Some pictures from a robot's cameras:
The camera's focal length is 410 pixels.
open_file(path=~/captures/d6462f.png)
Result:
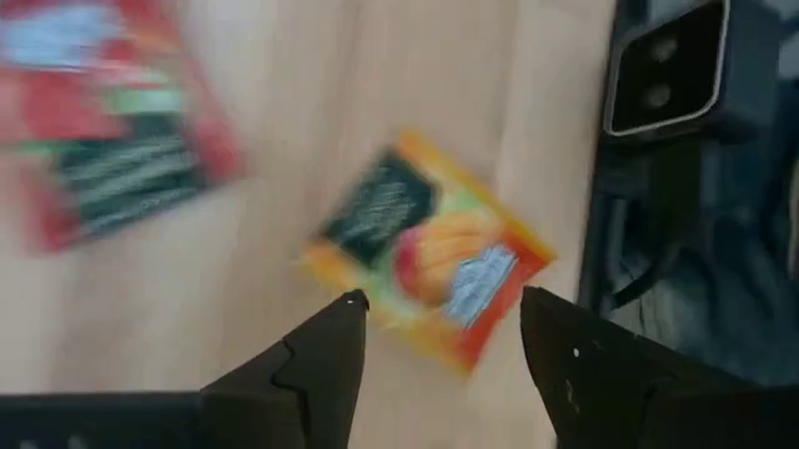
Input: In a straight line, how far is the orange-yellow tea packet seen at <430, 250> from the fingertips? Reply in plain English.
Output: Straight-line range from the fingertips to the orange-yellow tea packet seen at <430, 250>: 38 millimeters.
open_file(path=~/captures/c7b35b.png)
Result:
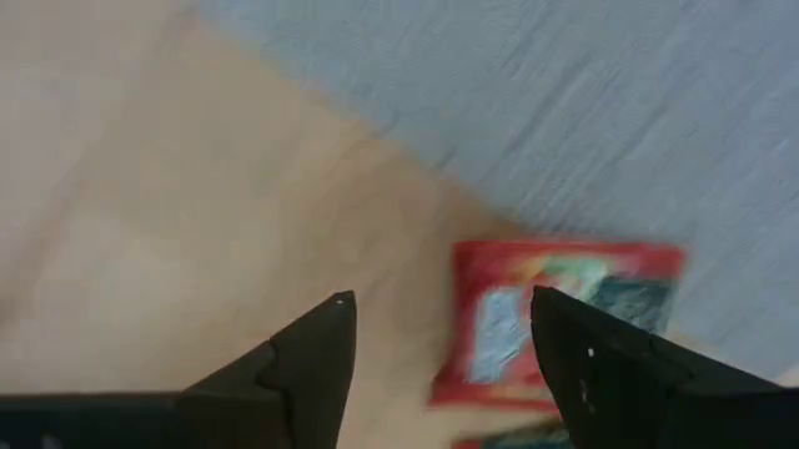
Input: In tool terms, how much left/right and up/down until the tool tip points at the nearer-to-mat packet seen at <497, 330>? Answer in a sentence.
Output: Depth aside, aligning with the nearer-to-mat packet seen at <497, 330> needs a move of 21 millimeters right and 21 millimeters down.
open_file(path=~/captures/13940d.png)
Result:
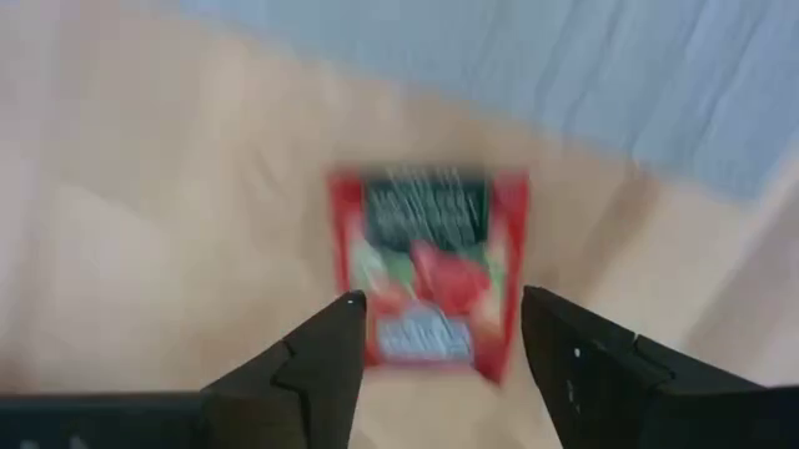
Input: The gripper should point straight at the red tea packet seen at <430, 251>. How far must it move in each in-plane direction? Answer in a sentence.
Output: Lining the jaws up with the red tea packet seen at <430, 251> requires a translation of 1 millimeter left and 3 millimeters up.
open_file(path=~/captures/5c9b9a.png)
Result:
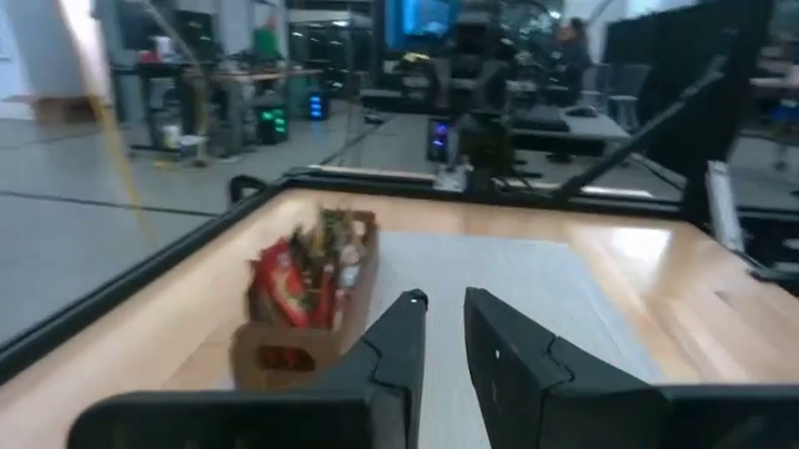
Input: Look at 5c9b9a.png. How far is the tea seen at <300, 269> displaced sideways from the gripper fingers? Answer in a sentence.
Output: The horizontal offset in the image from the tool tip to the tea seen at <300, 269> is 92 millimeters left.
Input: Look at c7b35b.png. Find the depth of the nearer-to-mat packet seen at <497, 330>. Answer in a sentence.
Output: The distance between the lens and the nearer-to-mat packet seen at <497, 330> is 132 millimeters.
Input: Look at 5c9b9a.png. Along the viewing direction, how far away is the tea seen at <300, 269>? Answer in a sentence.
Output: The photo places the tea seen at <300, 269> at a depth of 319 millimeters.
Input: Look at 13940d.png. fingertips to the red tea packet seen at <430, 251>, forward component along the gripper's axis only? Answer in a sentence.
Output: The fingertips would draw even with the red tea packet seen at <430, 251> after a forward move of 25 millimeters.
